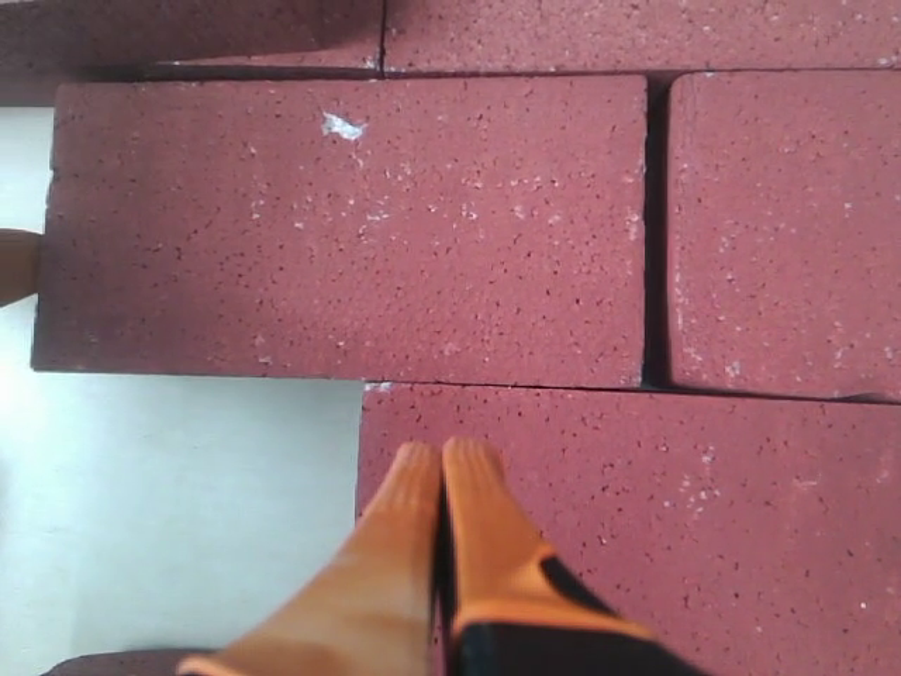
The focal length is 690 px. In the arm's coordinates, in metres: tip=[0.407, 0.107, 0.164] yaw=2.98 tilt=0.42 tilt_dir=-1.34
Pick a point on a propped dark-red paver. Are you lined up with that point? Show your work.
Propped dark-red paver: at (432, 231)
Going straight down, the gripper lands at: (502, 407)
Offset right in the image ≈ -0.028 m
Offset up in the image ≈ 0.065 m
Image right, in the arm's axes = (cos(yaw), sin(yaw)) = (cos(2.98), sin(2.98)) = (-0.987, 0.161)
Image up, in the arm's axes = (-sin(yaw), cos(yaw)) = (-0.161, -0.987)
Move = offset right × image right + offset up × image up = -0.028 × (-0.987, 0.161) + 0.065 × (-0.161, -0.987) = (0.017, -0.069) m
Target = tip + move = (0.407, 0.107) + (0.017, -0.069) = (0.424, 0.038) m
Distance to move = √(0.017² + (-0.069)²) = 0.071 m
Lined up (within 0.02 m)? 0.071 ≥ 0.02, so no
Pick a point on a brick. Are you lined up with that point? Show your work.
Brick: at (786, 158)
Going straight down, the gripper lands at: (502, 407)
Offset right in the image ≈ 0.100 m
Offset up in the image ≈ 0.091 m
Image right, in the arm's axes = (cos(yaw), sin(yaw)) = (cos(2.98), sin(2.98)) = (-0.987, 0.161)
Image up, in the arm's axes = (-sin(yaw), cos(yaw)) = (-0.161, -0.987)
Move = offset right × image right + offset up × image up = 0.100 × (-0.987, 0.161) + 0.091 × (-0.161, -0.987) = (-0.113, -0.074) m
Target = tip + move = (0.407, 0.107) + (-0.113, -0.074) = (0.294, 0.033) m
Distance to move = √((-0.113)² + (-0.074)²) = 0.135 m
Lined up (within 0.02 m)? 0.135 ≥ 0.02, so no
